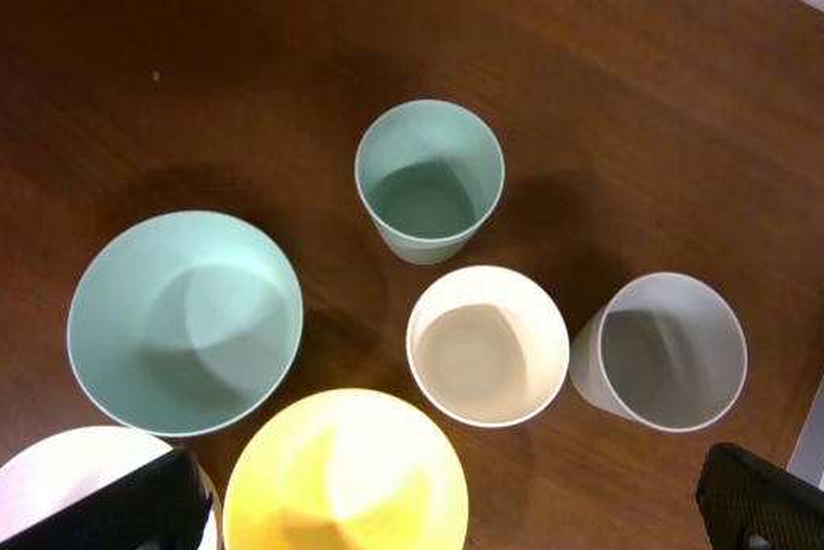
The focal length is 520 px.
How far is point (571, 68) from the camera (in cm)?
38.7
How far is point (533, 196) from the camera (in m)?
0.359
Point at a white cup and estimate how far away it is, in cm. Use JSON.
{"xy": [486, 331], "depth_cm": 33.0}
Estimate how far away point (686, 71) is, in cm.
39.5
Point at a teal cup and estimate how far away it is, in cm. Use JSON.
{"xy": [188, 307], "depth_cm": 31.7}
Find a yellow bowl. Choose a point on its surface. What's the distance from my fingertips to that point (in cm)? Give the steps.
Where the fingertips would meet: pixel (453, 474), depth ≈ 9.5 cm
Yellow bowl: pixel (348, 488), depth ≈ 30.3 cm
Forward = object depth − fingertip depth = 30.3 − 9.5 = 20.8 cm
Right of the fingertips ≈ -6.3 cm
Down from the fingertips ≈ 8.2 cm
Total distance = √(forward² + right² + down²) = √(20.8² + (-6.3)² + 8.2²) = 23.2 cm
